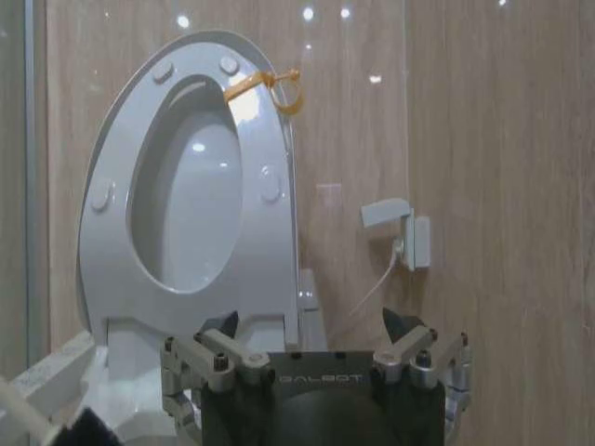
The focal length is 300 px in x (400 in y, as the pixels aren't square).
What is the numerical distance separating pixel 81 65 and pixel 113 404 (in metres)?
0.772

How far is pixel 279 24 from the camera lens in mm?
850

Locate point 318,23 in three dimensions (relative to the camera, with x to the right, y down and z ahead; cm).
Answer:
(5.4, -42.7, 84.4)

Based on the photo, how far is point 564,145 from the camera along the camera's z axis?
30.6cm

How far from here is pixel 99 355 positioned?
553 mm

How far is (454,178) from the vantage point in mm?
554

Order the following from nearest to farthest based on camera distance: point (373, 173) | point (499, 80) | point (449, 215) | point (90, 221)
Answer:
point (499, 80) → point (90, 221) → point (449, 215) → point (373, 173)

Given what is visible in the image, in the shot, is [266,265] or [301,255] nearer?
[266,265]

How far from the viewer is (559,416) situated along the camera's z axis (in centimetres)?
31.2

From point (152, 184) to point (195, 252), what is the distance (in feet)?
0.405

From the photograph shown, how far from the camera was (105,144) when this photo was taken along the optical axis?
0.537 m

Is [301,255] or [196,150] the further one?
[301,255]

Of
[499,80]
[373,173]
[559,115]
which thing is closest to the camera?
[559,115]

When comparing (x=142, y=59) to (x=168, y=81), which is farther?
(x=142, y=59)

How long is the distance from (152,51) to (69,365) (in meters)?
0.665

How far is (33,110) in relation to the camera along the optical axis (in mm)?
861

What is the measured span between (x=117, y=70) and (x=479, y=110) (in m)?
0.935

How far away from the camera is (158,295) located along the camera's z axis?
0.495 metres

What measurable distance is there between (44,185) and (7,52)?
0.285 metres

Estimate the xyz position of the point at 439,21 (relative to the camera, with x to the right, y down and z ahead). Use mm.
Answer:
(291, -316, 614)

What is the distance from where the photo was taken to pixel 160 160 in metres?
0.562

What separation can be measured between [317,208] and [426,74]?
0.362 m

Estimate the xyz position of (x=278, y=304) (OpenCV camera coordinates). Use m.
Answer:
(-0.031, 0.088, 0.443)
